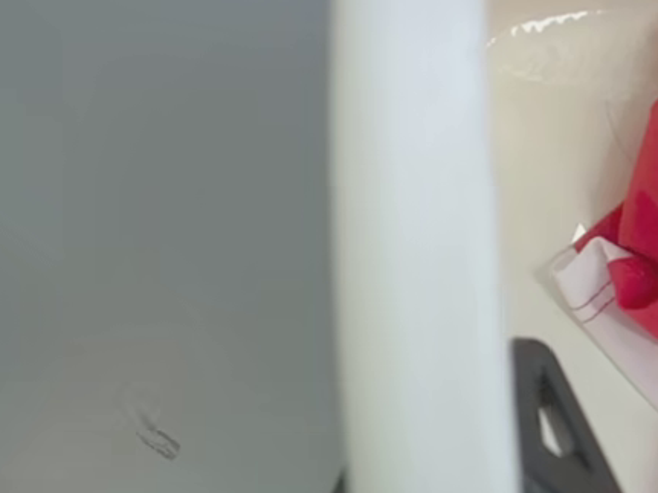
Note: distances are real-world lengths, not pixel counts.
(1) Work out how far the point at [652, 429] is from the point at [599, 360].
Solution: Roughly 22 mm
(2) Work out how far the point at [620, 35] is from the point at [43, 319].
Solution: Roughly 176 mm
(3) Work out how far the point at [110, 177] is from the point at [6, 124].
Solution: Roughly 31 mm
